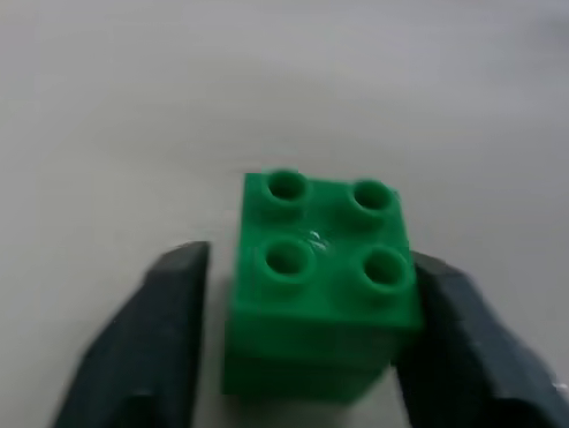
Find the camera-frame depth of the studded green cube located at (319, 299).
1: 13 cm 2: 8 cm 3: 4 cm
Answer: 2
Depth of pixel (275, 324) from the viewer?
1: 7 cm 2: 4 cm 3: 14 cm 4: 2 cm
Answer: 1
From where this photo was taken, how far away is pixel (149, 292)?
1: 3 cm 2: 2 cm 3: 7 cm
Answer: 3
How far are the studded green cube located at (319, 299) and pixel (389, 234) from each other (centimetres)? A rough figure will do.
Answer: 2 cm
